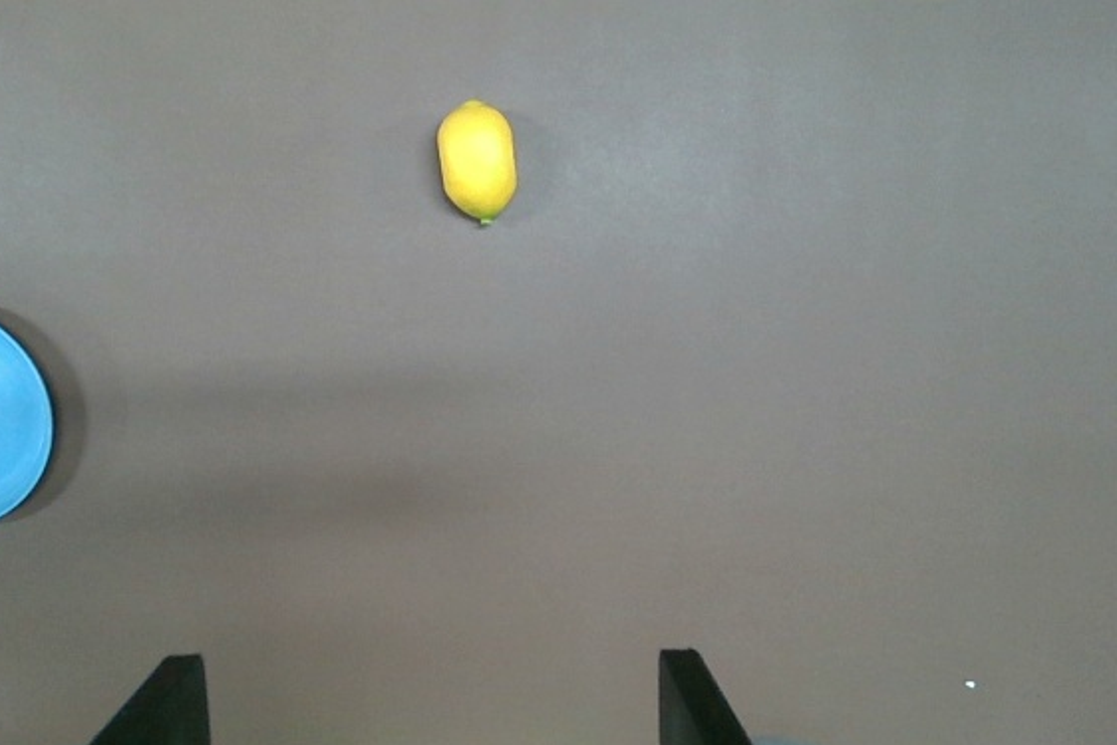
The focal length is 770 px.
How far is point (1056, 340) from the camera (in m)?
0.644
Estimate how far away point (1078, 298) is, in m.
0.638
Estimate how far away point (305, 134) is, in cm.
62.9
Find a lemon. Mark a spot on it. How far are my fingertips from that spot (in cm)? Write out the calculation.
Where the fingertips would meet: at (435, 662), depth: about 16.4 cm
Lemon: at (474, 136), depth: about 57.6 cm
Ahead = object depth - fingertip depth = 57.6 - 16.4 = 41.2 cm
Right of the fingertips: about 0.2 cm
Down from the fingertips: about -24.5 cm
Total distance = sqrt(ahead^2 + right^2 + down^2) = sqrt(41.2^2 + 0.2^2 + (-24.5)^2) = 47.9 cm
